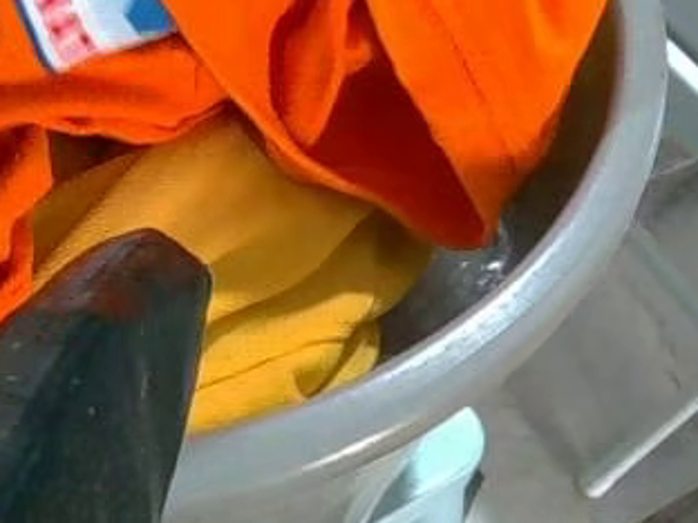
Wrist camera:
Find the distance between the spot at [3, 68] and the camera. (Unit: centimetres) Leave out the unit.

16.4

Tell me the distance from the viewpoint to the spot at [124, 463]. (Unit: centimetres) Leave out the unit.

8.1

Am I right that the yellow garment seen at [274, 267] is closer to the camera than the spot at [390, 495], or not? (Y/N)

Y

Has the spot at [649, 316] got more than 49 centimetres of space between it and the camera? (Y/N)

Y

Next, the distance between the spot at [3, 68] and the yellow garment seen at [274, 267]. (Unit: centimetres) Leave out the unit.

7.6

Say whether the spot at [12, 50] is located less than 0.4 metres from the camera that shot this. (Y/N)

Y

